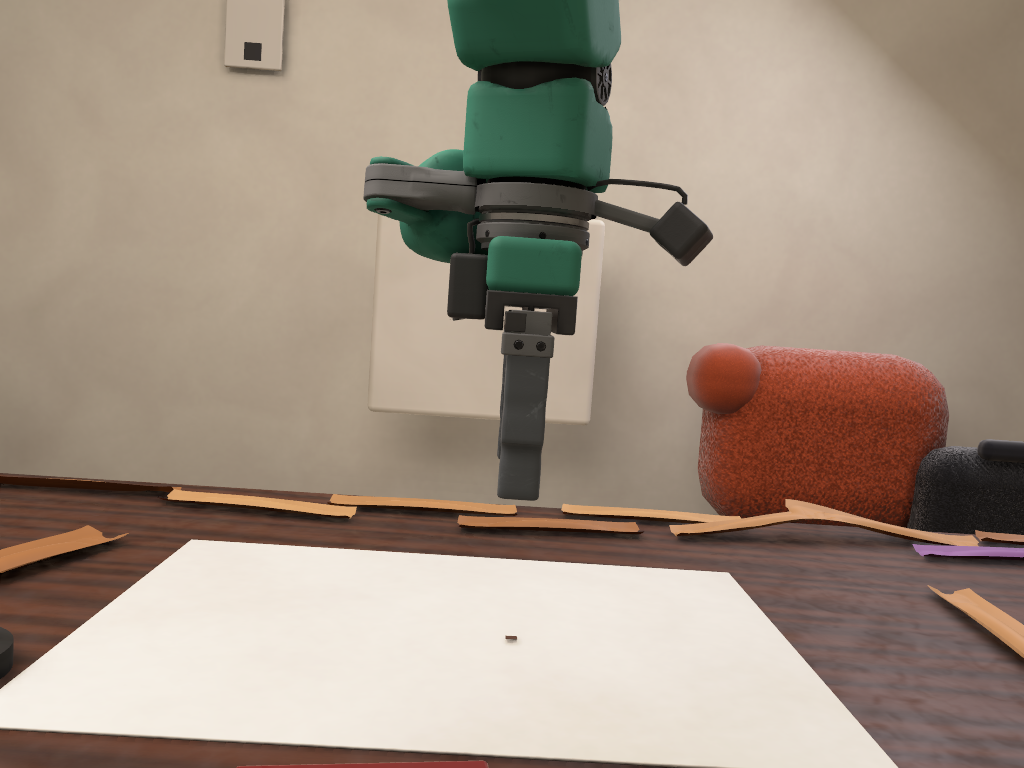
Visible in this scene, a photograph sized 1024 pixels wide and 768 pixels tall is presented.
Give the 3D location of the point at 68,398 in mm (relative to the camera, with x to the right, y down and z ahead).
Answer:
(-1295, 42, 2592)

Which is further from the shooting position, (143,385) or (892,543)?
(143,385)

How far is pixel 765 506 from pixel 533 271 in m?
1.900

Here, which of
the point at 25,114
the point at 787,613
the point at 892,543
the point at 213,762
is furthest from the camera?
the point at 25,114

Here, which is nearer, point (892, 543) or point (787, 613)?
point (787, 613)

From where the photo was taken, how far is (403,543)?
123.9cm

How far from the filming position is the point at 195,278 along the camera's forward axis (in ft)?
8.424

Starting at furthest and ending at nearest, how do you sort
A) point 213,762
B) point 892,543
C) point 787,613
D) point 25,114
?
point 25,114
point 892,543
point 787,613
point 213,762

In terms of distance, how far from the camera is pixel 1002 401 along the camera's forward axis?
2649 mm

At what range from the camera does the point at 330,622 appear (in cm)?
91.6

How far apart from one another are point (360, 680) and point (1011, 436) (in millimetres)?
2487

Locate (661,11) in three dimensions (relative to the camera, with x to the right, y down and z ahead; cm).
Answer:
(42.5, -106.0, 252.6)

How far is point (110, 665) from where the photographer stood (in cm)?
77.9

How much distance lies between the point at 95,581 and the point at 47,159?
6.409ft

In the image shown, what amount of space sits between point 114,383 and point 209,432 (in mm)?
307

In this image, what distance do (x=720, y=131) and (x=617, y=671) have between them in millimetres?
2051

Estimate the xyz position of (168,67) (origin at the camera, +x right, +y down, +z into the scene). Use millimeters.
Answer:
(-972, -896, 2513)

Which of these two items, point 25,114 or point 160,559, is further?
point 25,114

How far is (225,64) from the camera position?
8.156ft

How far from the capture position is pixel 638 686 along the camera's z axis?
0.811 m

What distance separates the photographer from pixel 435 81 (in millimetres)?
2531

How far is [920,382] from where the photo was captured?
7.241 ft

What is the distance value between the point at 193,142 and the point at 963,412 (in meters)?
2.388
